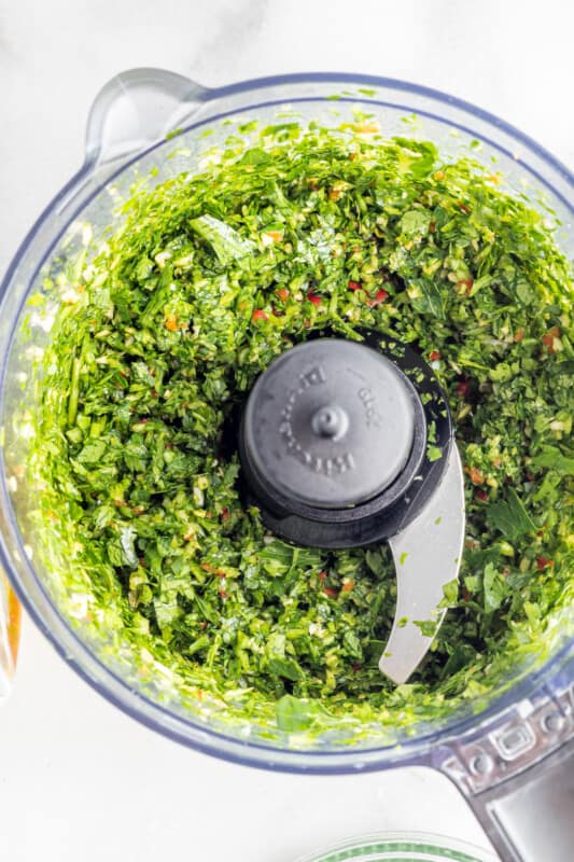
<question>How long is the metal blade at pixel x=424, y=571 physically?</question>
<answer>0.07 m</answer>
